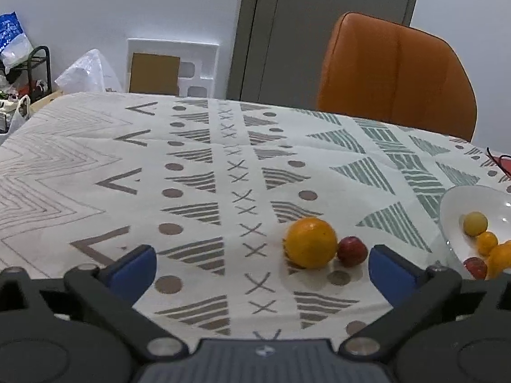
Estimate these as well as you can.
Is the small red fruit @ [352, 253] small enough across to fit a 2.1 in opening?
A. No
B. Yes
B
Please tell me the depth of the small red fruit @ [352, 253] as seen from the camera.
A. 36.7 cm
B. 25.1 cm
B
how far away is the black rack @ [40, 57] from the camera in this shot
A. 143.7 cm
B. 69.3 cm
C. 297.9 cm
A
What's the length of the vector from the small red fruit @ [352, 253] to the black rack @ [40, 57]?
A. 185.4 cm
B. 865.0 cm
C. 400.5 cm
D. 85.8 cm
A
